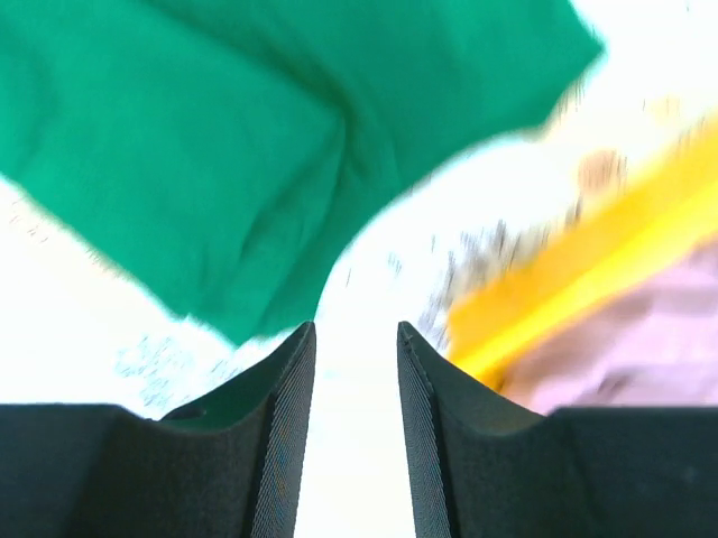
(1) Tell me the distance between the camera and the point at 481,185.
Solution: Approx. 22.2 cm
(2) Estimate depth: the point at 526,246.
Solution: Approx. 23.9 cm
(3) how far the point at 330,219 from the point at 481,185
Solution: Approx. 7.8 cm
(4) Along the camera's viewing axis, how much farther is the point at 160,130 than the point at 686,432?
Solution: Approx. 15.9 cm
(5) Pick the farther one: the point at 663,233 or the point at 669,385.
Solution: The point at 669,385
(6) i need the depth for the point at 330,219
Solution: Approx. 22.0 cm
